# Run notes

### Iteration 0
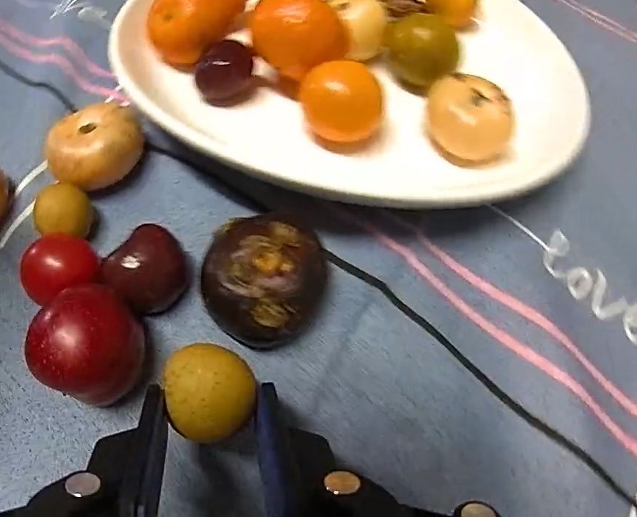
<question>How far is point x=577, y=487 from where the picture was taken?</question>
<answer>About 131 millimetres.</answer>
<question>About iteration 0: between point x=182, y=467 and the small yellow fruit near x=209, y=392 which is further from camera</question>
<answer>Point x=182, y=467.</answer>
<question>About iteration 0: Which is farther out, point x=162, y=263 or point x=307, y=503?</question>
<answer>Point x=162, y=263.</answer>

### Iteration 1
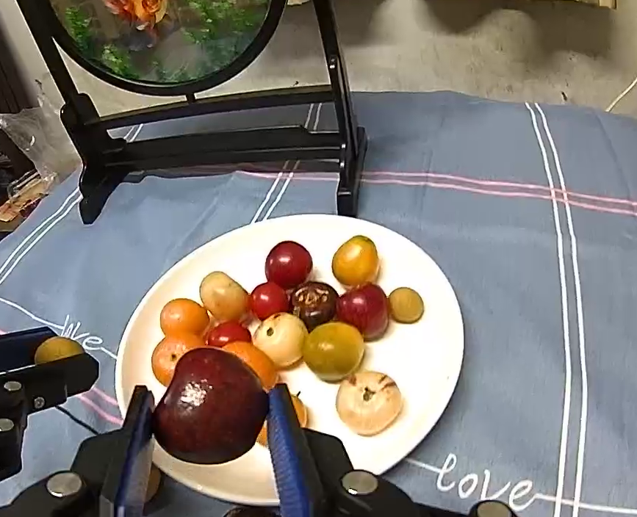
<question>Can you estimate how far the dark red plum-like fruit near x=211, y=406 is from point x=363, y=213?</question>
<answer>About 364 millimetres.</answer>
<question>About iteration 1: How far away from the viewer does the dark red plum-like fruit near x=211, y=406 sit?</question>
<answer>About 103 millimetres.</answer>
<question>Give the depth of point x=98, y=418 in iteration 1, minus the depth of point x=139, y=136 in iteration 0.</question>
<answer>130 millimetres.</answer>

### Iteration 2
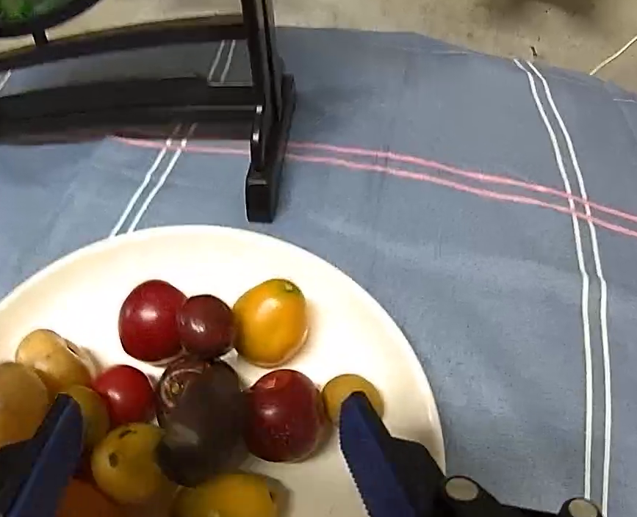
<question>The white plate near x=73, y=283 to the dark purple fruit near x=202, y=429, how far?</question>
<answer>About 131 millimetres.</answer>
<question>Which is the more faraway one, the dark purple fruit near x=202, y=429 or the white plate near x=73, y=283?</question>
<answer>The white plate.</answer>
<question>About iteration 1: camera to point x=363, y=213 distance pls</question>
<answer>About 451 millimetres.</answer>
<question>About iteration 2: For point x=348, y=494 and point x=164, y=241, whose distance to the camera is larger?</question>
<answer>Point x=164, y=241.</answer>
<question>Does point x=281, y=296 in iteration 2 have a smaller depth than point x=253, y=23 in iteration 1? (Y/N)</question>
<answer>Y.</answer>
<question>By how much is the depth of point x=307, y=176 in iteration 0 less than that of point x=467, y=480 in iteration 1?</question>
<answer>99 millimetres.</answer>
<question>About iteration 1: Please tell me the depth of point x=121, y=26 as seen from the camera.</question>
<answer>About 418 millimetres.</answer>
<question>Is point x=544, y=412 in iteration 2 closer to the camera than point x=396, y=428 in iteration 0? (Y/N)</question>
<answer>N.</answer>
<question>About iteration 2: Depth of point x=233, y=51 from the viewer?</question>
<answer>About 425 millimetres.</answer>
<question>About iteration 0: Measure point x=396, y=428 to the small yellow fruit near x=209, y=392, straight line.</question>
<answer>About 68 millimetres.</answer>
